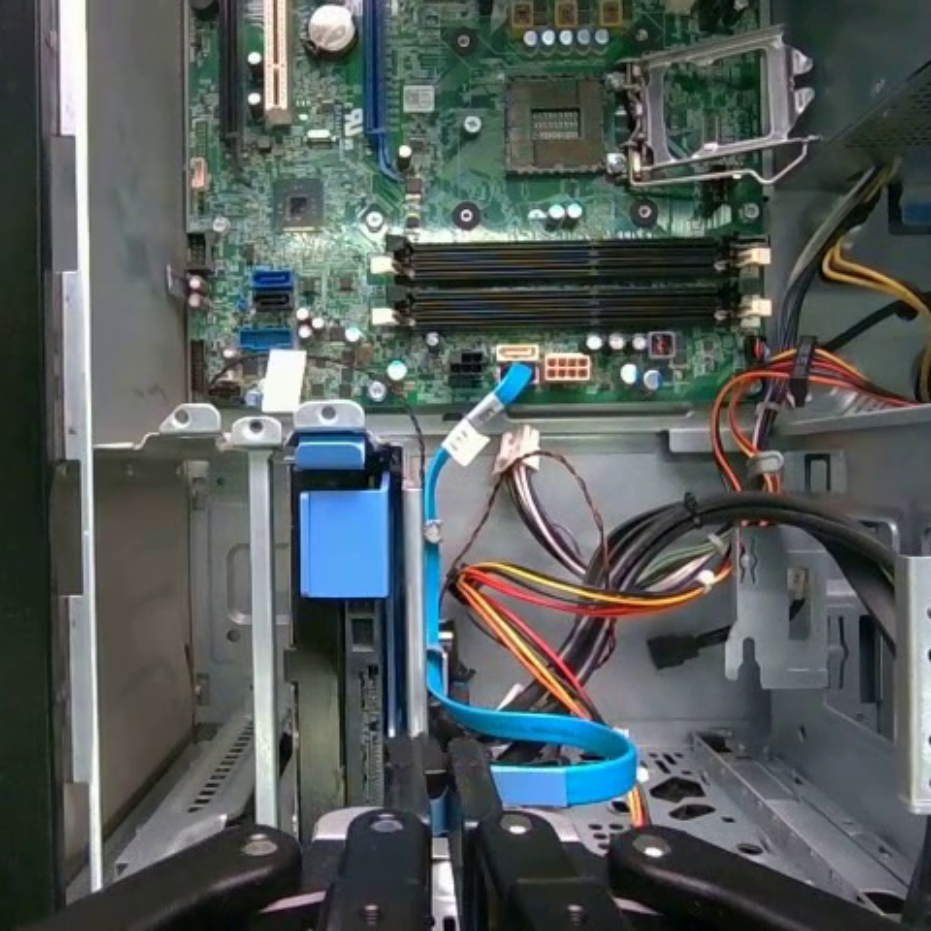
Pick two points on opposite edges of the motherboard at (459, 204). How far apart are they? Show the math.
Physical size ≈ 24.4 cm
Opposite edges: (187, 204), (763, 204)
Size in pixels = 763 − 187 = 576 px
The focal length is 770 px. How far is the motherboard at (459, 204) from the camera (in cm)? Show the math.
Distance from the camera = focal length × physical size ÷ size in pixels = 770 × 24.4 ÷ 576 = 32.6 cm
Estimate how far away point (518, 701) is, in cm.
26.8
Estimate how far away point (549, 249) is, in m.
0.320
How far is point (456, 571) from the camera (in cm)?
31.8
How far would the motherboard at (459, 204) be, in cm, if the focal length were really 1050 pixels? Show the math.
Distance from the camera = focal length × physical size ÷ size in pixels = 1050 × 24.4 ÷ 576 = 44.5 cm
